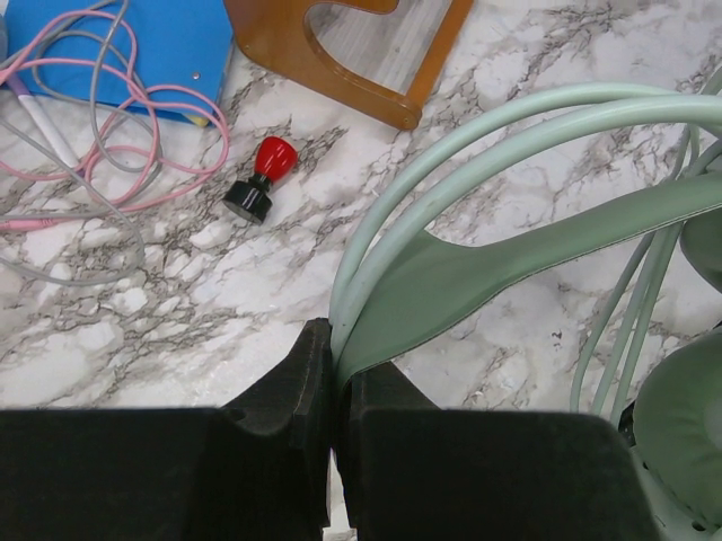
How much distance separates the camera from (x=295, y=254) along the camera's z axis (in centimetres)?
41.6

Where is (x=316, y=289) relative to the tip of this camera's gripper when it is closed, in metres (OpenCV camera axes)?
(-0.038, -0.007, 0.263)

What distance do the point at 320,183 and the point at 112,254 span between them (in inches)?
8.03

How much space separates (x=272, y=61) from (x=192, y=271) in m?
0.21

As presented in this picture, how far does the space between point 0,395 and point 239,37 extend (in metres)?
0.38

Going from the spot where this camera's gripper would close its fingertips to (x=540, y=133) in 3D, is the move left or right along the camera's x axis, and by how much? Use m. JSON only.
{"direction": "right", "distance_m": 0.046}

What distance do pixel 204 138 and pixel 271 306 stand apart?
177mm

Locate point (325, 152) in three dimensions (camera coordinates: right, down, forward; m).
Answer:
(-0.039, -0.121, 0.434)

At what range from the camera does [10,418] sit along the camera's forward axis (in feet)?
0.11

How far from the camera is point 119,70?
411 millimetres

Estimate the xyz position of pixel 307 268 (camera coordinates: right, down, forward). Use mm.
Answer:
(-54, -7, 415)

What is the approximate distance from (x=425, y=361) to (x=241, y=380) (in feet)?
0.55

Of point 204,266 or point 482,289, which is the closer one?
point 482,289

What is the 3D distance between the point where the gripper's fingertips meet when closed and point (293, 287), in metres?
0.27

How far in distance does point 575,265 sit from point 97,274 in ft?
1.49

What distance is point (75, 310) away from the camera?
1.293 feet

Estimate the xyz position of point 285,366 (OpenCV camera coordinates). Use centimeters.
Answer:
(-1.8, 2.0, 9.9)

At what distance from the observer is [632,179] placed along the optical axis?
1.483 ft

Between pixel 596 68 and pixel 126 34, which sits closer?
pixel 126 34

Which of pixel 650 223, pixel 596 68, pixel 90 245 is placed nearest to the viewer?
pixel 650 223

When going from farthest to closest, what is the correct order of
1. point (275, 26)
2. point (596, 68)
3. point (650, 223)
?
1. point (596, 68)
2. point (275, 26)
3. point (650, 223)

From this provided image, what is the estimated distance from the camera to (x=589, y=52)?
0.47 m

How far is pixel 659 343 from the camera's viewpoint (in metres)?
0.43

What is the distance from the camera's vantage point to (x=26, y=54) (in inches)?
14.79

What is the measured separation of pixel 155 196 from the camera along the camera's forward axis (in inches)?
16.34

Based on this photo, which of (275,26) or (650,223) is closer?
(650,223)

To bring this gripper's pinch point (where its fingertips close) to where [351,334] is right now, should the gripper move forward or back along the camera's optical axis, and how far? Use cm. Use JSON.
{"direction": "back", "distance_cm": 3.2}
